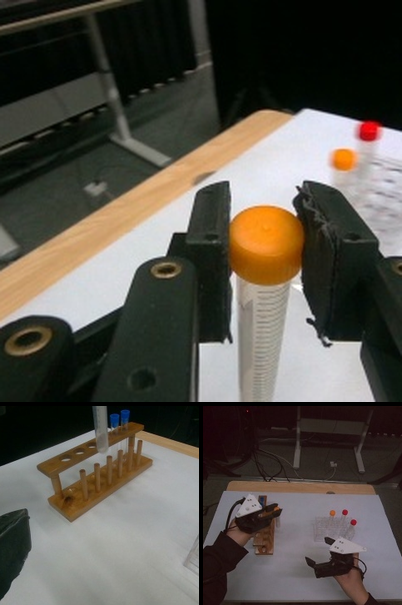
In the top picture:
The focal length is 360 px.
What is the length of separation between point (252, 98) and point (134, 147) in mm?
638

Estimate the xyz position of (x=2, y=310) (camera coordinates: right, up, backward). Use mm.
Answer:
(-215, -119, -410)

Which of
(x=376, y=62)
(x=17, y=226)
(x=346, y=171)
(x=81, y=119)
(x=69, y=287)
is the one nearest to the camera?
(x=346, y=171)

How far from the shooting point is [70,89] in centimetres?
166.9

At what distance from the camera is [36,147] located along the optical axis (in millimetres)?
2058

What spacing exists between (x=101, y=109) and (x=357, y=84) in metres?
1.627

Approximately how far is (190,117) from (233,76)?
605mm

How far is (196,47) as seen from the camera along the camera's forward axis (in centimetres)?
265.4

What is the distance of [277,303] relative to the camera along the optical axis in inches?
3.76

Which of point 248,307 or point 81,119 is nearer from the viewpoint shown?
point 248,307

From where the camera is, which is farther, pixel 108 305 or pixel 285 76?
pixel 285 76

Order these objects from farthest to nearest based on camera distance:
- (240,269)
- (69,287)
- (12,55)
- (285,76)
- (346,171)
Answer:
(12,55), (285,76), (69,287), (346,171), (240,269)

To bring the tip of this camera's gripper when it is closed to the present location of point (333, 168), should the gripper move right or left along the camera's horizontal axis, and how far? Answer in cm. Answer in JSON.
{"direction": "right", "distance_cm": 9.7}

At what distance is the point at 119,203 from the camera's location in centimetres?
53.5

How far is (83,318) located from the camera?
0.360 metres

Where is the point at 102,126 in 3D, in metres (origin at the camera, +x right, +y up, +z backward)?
(-0.563, 0.433, -2.155)

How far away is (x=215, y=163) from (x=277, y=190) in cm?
14.2

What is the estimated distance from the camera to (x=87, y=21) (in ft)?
5.081

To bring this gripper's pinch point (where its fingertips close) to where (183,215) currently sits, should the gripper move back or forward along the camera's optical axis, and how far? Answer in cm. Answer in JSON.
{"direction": "forward", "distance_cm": 35.0}

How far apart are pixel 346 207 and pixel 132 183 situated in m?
1.592

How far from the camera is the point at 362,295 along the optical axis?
0.073m

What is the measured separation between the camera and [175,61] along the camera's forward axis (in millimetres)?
2487

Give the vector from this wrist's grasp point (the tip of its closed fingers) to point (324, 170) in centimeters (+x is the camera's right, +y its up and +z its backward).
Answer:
(15.3, 5.0, -38.6)

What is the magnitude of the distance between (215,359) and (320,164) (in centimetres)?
31.5

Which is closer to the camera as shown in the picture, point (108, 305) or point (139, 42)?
point (108, 305)

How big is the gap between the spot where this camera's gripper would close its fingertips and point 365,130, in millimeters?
261

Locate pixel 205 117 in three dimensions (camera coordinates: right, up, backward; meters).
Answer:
(0.028, 0.470, -2.062)
